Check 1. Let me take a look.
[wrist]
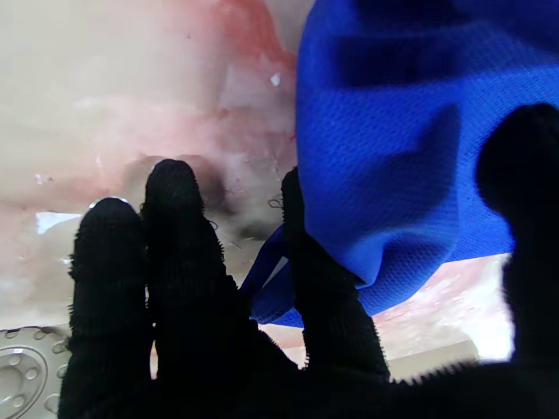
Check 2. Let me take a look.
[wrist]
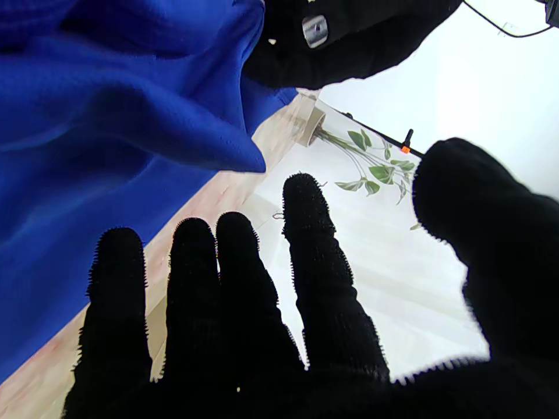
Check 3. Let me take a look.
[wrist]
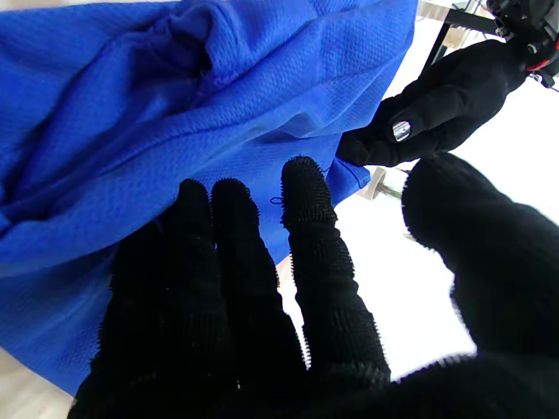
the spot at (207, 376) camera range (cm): 7.4
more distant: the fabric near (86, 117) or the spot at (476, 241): fabric near (86, 117)
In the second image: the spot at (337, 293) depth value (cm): 9.4
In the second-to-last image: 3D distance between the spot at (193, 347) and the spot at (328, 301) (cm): 3.9
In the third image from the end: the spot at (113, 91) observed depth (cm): 8.6
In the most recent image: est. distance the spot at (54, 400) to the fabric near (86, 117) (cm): 15.3
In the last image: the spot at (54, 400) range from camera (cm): 15.7
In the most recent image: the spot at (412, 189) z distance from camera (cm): 8.1
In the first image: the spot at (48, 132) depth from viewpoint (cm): 8.7
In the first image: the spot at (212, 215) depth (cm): 13.2
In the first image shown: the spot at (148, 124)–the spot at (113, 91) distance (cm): 1.4
